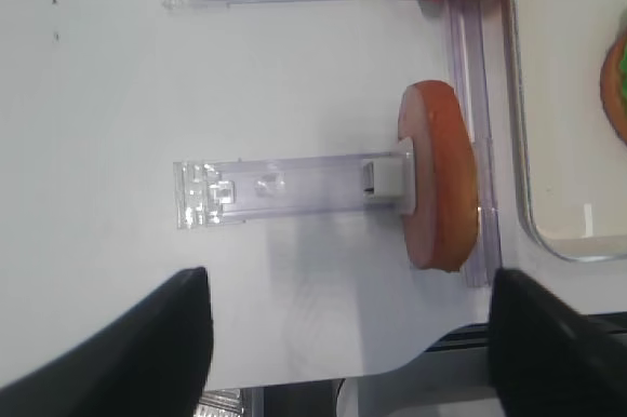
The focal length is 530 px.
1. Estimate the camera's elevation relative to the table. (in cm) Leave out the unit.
31.4
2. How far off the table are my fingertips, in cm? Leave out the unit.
19.3
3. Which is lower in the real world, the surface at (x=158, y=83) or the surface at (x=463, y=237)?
surface at (x=158, y=83)
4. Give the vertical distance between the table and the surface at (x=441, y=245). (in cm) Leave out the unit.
8.9
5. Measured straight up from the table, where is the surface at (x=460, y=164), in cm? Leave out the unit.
9.8
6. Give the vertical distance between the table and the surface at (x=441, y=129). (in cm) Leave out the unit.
9.4
